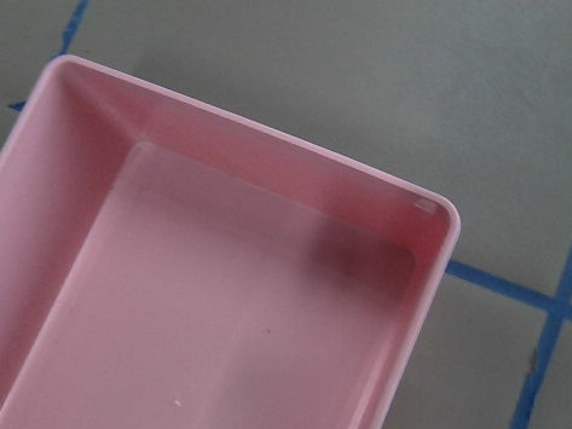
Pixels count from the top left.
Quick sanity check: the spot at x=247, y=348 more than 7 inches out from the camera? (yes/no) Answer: Yes.
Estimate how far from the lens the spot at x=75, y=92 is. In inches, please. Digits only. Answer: 13.5
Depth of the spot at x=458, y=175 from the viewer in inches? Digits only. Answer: 14.9
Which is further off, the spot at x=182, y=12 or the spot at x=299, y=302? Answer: spot at x=182, y=12
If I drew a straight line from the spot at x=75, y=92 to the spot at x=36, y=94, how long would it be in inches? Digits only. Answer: 1.0
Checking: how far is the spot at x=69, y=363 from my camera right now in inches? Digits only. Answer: 15.2
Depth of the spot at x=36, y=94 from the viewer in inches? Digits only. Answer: 12.6
